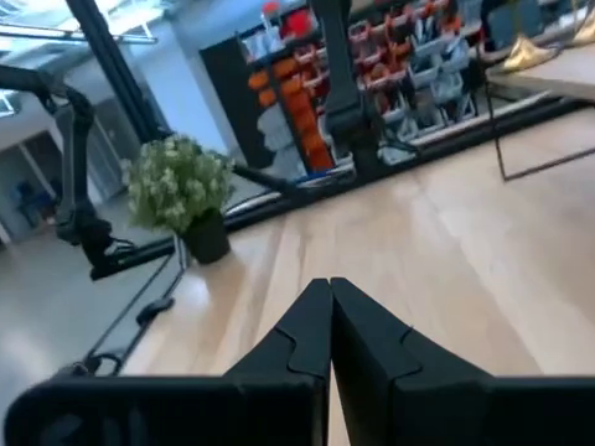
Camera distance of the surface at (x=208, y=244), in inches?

27.1 inches

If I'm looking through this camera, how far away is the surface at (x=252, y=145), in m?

4.867 metres

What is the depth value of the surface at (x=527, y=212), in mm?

458 millimetres

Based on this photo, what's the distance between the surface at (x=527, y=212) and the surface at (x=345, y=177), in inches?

14.8 inches

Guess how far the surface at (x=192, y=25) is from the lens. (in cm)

475.3 centimetres

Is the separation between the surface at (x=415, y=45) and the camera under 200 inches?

yes

